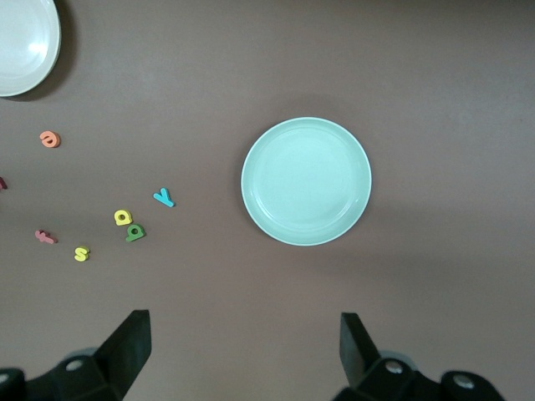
(1) For a two-finger grasp, how wide is the blue plate seen at 307,171? Reply in plain English.
Solution: The true width of the blue plate seen at 307,171 is 19.8 cm.
